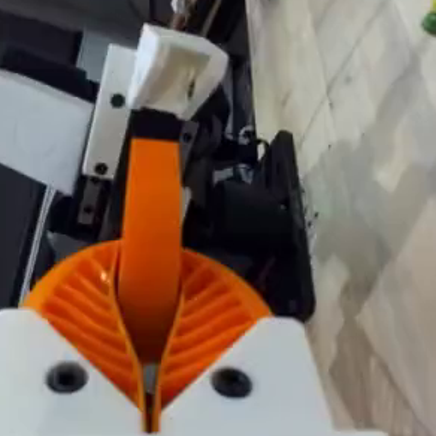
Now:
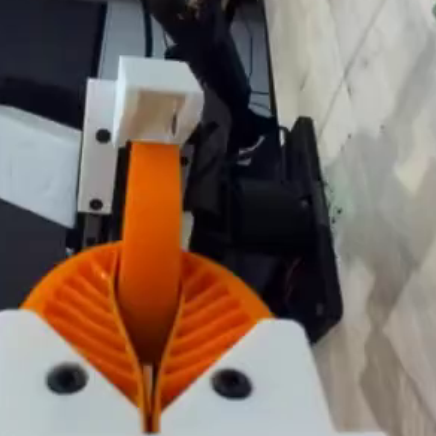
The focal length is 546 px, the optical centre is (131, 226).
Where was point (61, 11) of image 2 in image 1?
[38, 33]
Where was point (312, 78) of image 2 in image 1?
[295, 96]
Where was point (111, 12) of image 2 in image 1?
[86, 38]
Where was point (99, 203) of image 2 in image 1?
[103, 168]
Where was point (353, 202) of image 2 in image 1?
[330, 205]
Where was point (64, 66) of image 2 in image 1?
hidden
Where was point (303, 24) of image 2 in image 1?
[288, 48]
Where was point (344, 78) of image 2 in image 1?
[326, 94]
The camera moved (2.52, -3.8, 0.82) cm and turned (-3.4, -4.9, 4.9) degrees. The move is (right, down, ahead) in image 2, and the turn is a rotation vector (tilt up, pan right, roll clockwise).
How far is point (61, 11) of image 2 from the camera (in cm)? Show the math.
Match in image 1: (38, 33)
Lens distortion: small
With the camera's turn undone = (38, 33) rotated by (3.4, 4.9, -4.9) degrees = (66, 5)
Shift in y = 5 - 11 = -6 px, too small to triangulate
Estimated depth ≈ 335.0 cm
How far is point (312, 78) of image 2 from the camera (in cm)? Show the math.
Match in image 1: (295, 96)
Lens distortion: small
With the camera's turn undone = (295, 96) rotated by (3.4, 4.9, -4.9) degrees = (337, 40)
Shift in y = 40 - 78 = -38 px
Pixels from centre = 40 - 226 = -186 px
Depth = (focal length · move down - pixels from centre · move ahead) / shift = (546 · (-3.8) - (-186) · 0.82) / (-38) = (-2074.8 - (-152.52)) / (-38) = -1922.28 / (-38) = 50.6 cm
